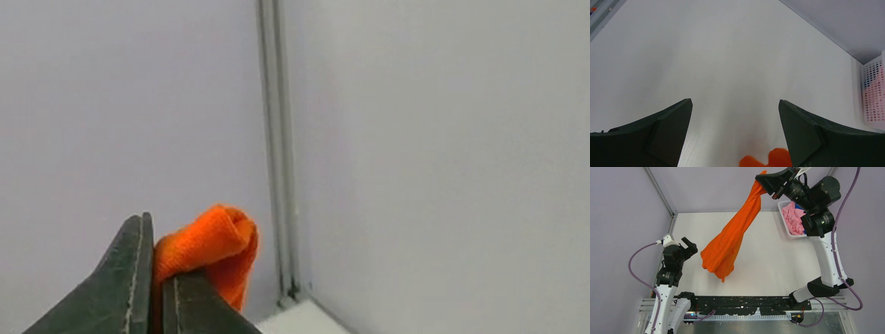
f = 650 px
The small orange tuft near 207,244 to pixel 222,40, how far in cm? 81.9 centimetres
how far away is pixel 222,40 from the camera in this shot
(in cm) 91.1 centimetres
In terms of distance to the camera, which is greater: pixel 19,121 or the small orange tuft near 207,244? pixel 19,121
